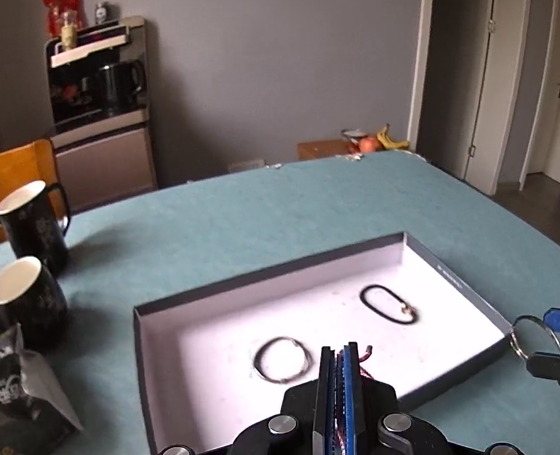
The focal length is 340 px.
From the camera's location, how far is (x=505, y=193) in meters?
2.223

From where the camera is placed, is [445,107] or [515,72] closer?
[515,72]

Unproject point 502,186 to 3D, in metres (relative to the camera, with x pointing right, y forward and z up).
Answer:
(1.683, 2.228, 0.369)

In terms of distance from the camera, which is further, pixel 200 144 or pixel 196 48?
pixel 200 144

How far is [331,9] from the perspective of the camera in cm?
129.1

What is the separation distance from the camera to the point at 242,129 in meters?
1.460

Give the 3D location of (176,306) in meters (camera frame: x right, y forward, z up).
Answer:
(-0.096, 0.298, -0.069)

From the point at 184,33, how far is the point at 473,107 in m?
2.036

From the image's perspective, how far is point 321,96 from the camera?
1492 millimetres

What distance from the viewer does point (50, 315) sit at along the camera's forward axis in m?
0.279

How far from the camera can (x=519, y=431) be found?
18.2 centimetres

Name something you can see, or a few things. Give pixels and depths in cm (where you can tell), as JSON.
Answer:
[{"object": "white floor", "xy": [207, 350], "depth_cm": 28.5}, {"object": "thin dark wire bangle", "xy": [536, 336]}, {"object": "black cord bracelet", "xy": [389, 304]}]

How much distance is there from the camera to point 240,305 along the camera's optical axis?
32.3 cm

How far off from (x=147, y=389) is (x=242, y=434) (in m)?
0.196

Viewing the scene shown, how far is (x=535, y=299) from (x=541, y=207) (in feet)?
7.895

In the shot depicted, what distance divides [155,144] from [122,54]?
415mm

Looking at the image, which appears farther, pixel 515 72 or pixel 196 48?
pixel 515 72

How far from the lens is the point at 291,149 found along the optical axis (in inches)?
62.24
